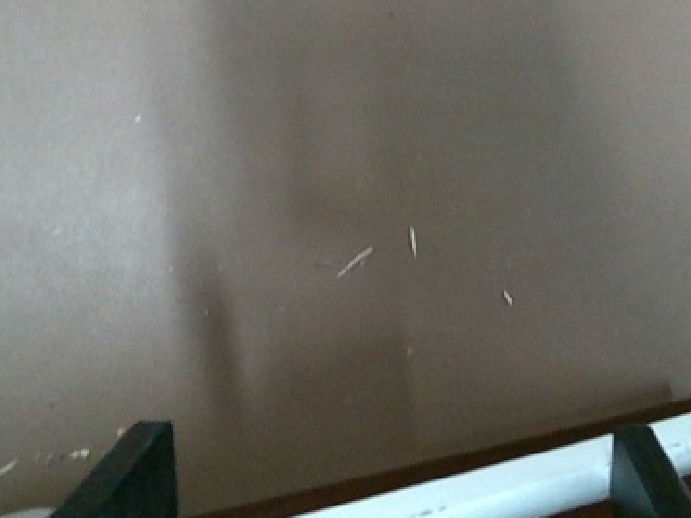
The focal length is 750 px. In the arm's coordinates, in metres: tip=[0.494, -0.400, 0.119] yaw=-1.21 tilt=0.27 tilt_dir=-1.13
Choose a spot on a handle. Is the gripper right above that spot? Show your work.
Handle: at (455, 511)
Where the gripper would land: (326, 302)
Error right in the image: about 0.010 m
Error up in the image: about -0.010 m
Image right, in the arm's axes = (cos(yaw), sin(yaw)) = (cos(-1.21), sin(-1.21)) = (0.353, -0.936)
Image up, in the arm's axes = (-sin(yaw), cos(yaw)) = (0.936, 0.353)
Move = error right * image right + error up * image up = 0.010 * (0.353, -0.936) + (-0.010) * (0.936, 0.353) = (-0.006, -0.013) m
Target = tip + move = (0.494, -0.400) + (-0.006, -0.013) = (0.488, -0.413) m
Distance to move = sqrt((-0.006)^2 + (-0.013)^2) = 0.014 m
Lined up (within 0.02 m)? 0.014 < 0.02, so yes
